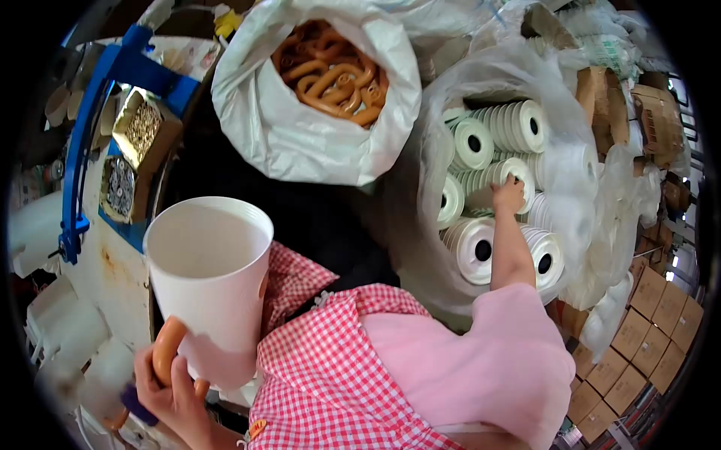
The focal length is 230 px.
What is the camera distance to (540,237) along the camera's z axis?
0.460m

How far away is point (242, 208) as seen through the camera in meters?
0.272

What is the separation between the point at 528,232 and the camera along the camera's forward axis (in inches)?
19.70

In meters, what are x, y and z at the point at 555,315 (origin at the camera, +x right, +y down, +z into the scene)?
(1.437, 0.601, 1.164)

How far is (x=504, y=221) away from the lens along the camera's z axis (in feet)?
1.476

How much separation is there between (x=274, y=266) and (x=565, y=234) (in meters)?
0.705

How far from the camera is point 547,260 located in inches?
18.74

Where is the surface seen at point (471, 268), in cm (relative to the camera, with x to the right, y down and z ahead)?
(28.7, 8.9, 54.8)

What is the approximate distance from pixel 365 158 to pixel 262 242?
0.253 m

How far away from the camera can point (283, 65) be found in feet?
1.203

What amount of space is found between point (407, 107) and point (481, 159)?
467 mm

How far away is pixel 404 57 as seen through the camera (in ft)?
0.892

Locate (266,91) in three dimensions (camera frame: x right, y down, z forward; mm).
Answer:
(-165, -249, 323)

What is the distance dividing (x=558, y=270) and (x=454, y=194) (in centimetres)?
40.4

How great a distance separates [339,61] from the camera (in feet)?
1.379

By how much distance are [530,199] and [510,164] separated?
0.497 feet

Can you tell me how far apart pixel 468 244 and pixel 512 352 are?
0.419 meters

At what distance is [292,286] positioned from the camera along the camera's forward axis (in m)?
0.353
